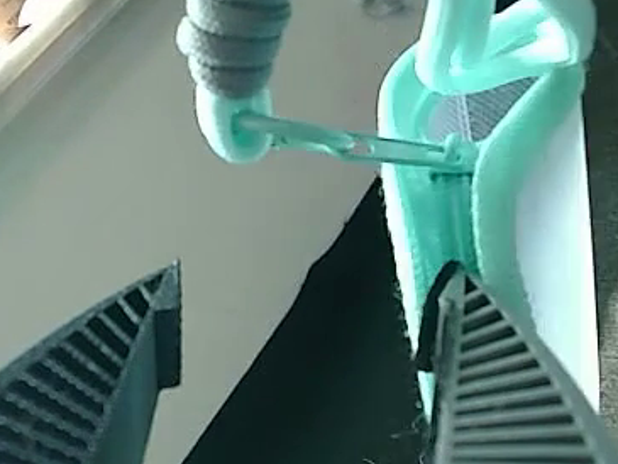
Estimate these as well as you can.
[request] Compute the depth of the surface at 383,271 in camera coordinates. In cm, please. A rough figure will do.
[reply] 53 cm.
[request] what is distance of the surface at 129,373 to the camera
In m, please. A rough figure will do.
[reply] 0.11 m.
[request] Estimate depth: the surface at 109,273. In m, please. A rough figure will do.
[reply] 0.49 m.
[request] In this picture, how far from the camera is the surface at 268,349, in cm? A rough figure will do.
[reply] 56 cm.
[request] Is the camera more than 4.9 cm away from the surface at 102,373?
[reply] Yep.
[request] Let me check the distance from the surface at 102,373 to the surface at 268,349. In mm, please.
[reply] 456 mm.
